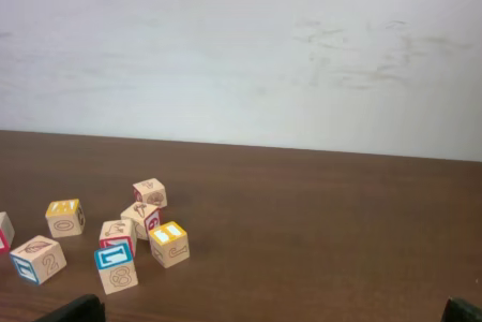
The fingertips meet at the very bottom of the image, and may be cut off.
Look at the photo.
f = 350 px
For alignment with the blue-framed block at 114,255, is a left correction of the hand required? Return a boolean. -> True
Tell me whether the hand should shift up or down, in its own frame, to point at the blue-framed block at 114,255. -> Down.
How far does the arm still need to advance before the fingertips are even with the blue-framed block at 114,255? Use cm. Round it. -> 19 centimetres.
